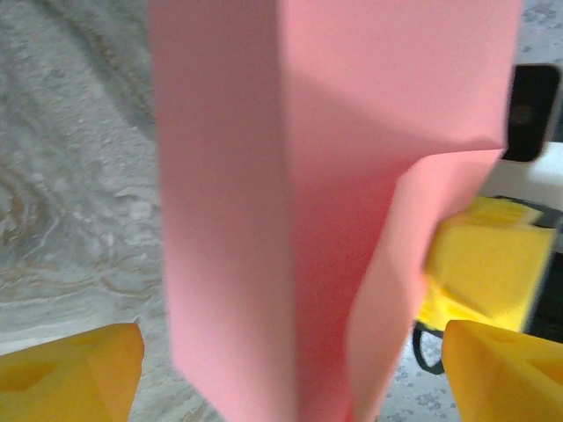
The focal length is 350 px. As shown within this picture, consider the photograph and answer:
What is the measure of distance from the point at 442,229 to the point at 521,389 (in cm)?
4.3

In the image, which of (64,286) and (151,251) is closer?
(64,286)

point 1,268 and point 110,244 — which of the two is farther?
point 110,244

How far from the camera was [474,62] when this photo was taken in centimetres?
10.3

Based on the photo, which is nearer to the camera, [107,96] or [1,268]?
[1,268]

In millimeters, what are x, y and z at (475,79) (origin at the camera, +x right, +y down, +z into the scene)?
(58, -40, 105)

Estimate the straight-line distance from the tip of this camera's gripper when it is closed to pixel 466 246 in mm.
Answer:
55

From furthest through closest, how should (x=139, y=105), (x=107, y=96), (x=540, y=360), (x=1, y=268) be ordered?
1. (x=139, y=105)
2. (x=107, y=96)
3. (x=1, y=268)
4. (x=540, y=360)

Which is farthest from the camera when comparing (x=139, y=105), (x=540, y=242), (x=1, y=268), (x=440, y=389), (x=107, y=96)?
(x=440, y=389)

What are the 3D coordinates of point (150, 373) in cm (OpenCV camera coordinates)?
(-11.2, 13.4, 28.4)

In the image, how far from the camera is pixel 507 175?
161mm

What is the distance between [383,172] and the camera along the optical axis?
86mm

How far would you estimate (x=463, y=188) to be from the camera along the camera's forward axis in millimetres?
106

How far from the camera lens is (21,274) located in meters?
0.191

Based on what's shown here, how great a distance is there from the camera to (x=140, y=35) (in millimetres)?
277

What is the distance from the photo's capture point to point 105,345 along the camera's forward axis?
0.076m

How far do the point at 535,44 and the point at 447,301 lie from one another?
0.719 m

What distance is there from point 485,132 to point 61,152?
230mm

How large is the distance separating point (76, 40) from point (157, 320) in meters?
0.218

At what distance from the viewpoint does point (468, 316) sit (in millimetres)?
101

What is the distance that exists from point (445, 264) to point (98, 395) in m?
0.090

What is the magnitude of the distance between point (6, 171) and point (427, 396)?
2.486 feet

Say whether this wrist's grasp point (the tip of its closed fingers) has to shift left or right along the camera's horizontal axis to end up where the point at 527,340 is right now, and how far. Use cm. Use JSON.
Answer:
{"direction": "right", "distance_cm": 5.2}

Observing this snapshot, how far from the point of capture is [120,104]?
25.8cm

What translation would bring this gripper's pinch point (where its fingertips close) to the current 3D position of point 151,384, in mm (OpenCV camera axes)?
(-112, 109, 191)

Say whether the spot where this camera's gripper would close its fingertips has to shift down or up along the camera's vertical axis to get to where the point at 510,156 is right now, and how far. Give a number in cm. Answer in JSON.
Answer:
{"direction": "up", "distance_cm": 6.0}

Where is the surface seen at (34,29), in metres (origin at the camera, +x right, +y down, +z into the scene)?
(-0.147, -0.107, 0.200)
